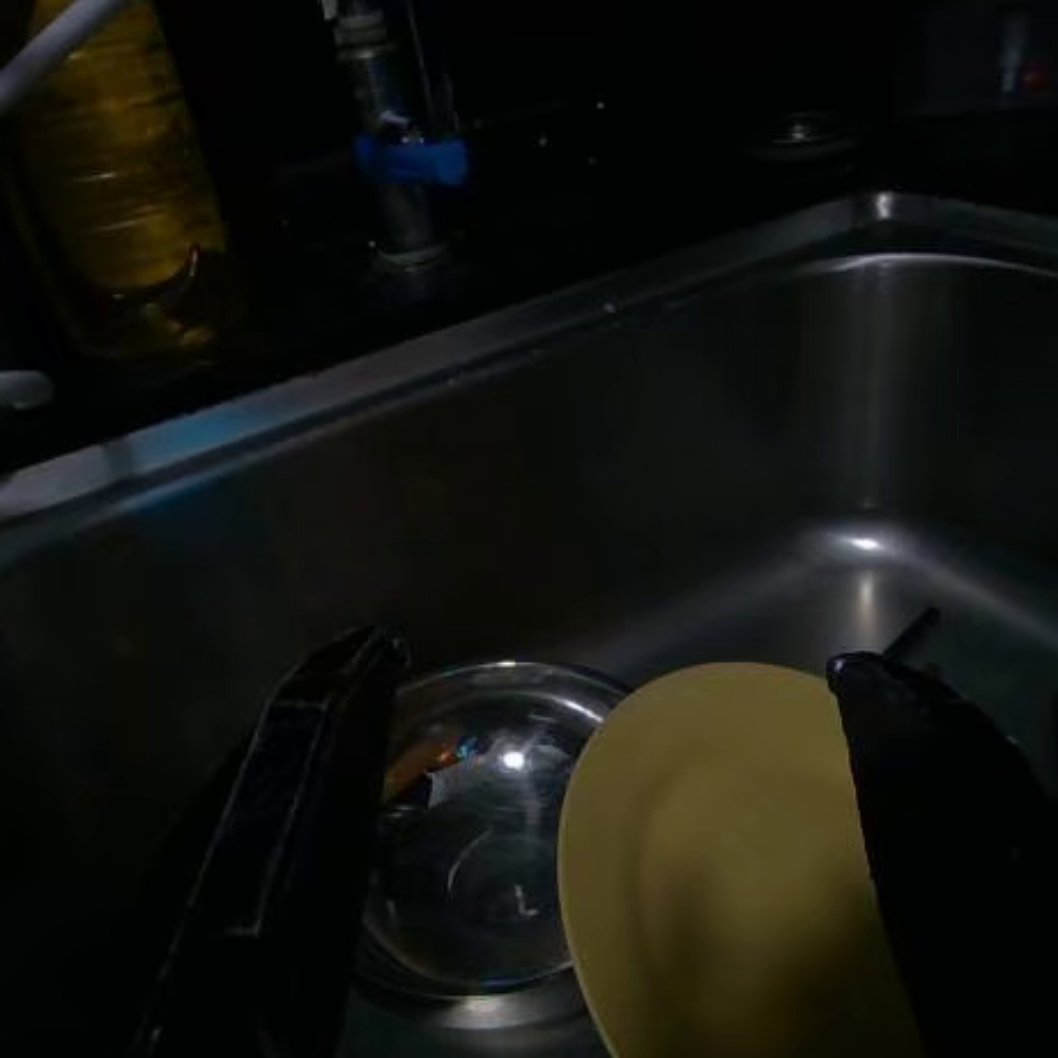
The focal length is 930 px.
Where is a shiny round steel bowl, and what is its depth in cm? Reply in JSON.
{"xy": [463, 918], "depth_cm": 37.2}
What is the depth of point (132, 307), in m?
0.421
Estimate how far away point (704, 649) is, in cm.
51.5
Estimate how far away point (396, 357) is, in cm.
42.4
